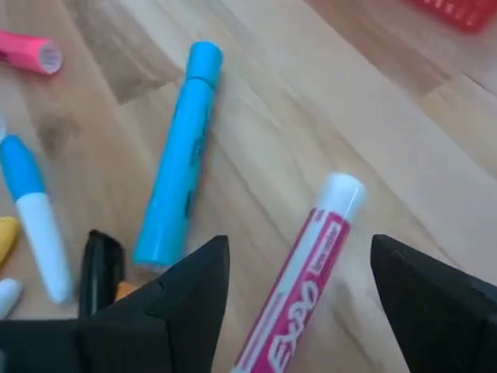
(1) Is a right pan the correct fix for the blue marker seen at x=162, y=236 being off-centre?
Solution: no
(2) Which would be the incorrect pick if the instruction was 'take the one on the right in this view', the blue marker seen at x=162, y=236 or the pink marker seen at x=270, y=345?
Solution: the blue marker
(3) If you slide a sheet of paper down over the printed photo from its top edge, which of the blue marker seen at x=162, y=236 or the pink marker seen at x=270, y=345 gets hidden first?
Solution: the blue marker
